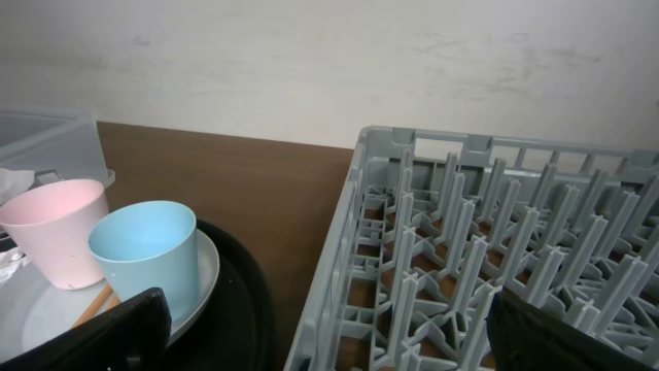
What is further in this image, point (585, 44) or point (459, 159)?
point (585, 44)

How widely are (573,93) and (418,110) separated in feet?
0.76

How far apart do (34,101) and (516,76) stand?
1000mm

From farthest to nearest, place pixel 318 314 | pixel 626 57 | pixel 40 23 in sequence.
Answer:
pixel 40 23 > pixel 626 57 > pixel 318 314

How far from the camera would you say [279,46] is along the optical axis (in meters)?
0.58

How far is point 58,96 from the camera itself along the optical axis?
0.74 metres

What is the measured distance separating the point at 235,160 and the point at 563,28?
1.786ft

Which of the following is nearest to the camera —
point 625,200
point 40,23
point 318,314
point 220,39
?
point 318,314

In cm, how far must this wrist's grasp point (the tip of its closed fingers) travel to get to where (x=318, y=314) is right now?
9.2

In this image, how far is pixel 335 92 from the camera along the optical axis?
0.59m

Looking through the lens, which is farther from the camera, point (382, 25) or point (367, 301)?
point (382, 25)

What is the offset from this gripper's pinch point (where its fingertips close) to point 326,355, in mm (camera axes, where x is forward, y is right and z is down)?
(125, 1, 77)

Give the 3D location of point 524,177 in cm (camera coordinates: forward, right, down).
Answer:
(40.7, 24.3, -0.9)

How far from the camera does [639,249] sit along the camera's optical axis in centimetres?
37.1

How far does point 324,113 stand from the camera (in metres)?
0.62

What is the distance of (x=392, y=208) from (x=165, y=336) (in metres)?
0.36

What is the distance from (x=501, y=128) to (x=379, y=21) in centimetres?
26.9

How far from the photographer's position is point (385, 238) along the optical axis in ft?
1.24

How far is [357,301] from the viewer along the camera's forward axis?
1.013 feet

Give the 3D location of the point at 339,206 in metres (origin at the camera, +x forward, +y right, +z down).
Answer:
(0.269, 0.010, 0.018)

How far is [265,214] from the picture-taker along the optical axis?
0.44 meters

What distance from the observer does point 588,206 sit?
0.38 metres

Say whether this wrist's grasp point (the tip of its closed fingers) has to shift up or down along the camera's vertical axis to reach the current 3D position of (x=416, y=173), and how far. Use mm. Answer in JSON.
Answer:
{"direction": "up", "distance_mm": 50}

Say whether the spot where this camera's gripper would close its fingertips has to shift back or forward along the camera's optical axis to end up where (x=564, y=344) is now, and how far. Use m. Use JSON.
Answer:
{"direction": "back", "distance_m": 0.029}

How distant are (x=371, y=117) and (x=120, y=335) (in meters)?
0.56

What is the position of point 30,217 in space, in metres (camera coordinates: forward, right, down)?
(0.294, -0.263, 0.030)
